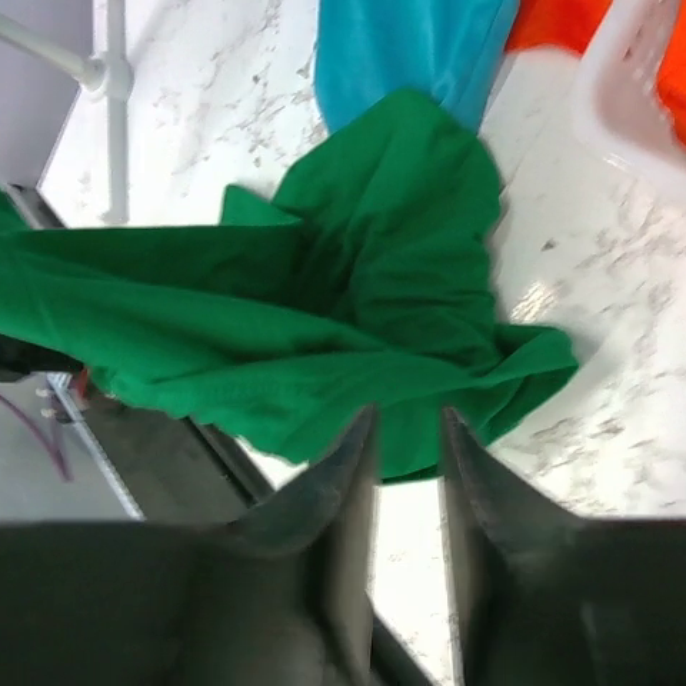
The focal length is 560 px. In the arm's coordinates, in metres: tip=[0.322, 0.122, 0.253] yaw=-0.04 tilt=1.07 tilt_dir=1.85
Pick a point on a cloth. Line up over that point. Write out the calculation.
Cloth: at (335, 299)
Where the gripper would land: (595, 414)
Offset right in the image: about -0.192 m
Offset up in the image: about 0.090 m
Image right, in the arm's axes = (cos(yaw), sin(yaw)) = (cos(-0.04), sin(-0.04)) = (0.999, -0.040)
Image up, in the arm's axes = (-sin(yaw), cos(yaw)) = (0.040, 0.999)
Move = offset right * image right + offset up * image up = -0.192 * (0.999, -0.040) + 0.090 * (0.040, 0.999) = (-0.188, 0.098) m
Target = tip + move = (0.322, 0.122) + (-0.188, 0.098) = (0.134, 0.220) m
Length of the move = sqrt((-0.188)^2 + 0.098^2) = 0.212 m
Lined up before the move (within 0.02 m)? 0.212 >= 0.02, so no
